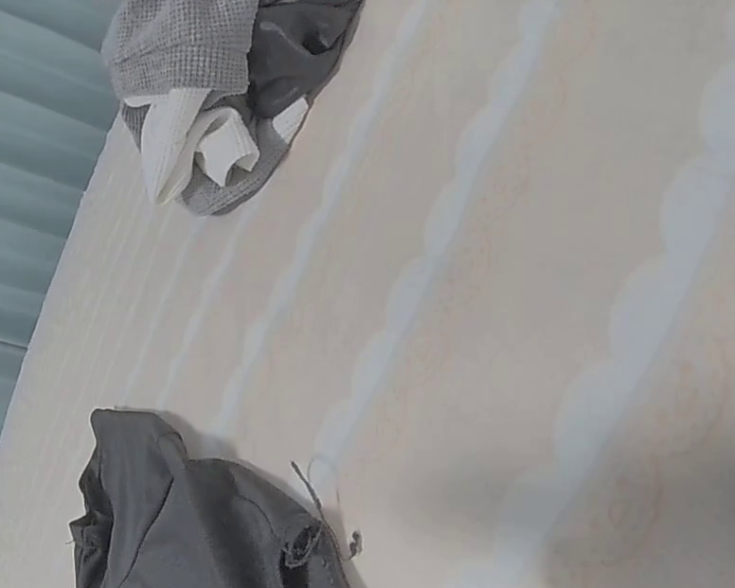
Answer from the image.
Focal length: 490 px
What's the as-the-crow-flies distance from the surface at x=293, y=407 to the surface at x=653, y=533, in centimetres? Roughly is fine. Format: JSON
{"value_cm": 14}
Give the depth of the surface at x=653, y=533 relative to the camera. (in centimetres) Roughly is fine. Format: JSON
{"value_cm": 10}
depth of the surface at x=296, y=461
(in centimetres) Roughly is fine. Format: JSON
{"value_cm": 19}
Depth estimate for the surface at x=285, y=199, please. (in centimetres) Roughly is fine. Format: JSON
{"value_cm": 27}
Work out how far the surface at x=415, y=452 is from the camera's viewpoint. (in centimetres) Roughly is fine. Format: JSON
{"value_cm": 15}
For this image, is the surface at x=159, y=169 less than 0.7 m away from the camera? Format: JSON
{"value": true}
